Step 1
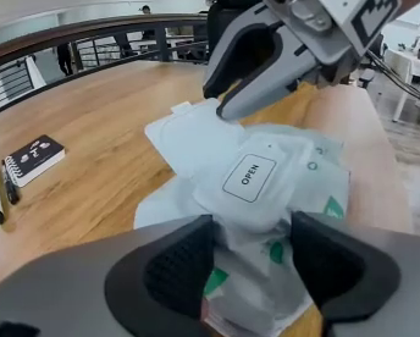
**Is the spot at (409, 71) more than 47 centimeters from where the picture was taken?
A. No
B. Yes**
B. Yes

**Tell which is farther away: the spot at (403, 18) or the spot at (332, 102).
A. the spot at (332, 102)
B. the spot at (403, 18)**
B. the spot at (403, 18)

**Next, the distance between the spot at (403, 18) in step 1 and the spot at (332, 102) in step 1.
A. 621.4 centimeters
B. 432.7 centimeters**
A. 621.4 centimeters

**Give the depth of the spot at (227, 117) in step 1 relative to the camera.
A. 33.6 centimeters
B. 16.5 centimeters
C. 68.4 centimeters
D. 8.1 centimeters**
B. 16.5 centimeters

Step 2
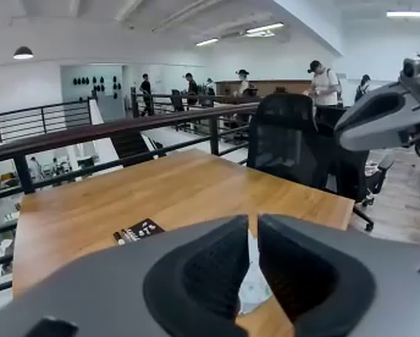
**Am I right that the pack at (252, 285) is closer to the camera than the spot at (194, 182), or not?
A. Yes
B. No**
A. Yes

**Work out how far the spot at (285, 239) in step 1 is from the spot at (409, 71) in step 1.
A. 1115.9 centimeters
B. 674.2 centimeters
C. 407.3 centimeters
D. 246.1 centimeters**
D. 246.1 centimeters

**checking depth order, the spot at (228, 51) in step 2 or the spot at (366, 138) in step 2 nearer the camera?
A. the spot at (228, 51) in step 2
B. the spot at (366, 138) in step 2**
B. the spot at (366, 138) in step 2

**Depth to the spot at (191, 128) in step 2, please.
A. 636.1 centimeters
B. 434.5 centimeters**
B. 434.5 centimeters

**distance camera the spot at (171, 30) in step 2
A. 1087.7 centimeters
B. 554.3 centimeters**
B. 554.3 centimeters

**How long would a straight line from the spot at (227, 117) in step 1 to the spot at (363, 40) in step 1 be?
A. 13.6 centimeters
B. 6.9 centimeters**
A. 13.6 centimeters

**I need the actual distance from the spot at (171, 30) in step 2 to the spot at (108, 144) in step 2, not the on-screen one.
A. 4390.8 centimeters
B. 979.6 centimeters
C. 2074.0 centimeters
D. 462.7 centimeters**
D. 462.7 centimeters

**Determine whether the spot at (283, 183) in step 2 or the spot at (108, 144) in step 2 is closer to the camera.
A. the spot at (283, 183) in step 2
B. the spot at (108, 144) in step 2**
A. the spot at (283, 183) in step 2

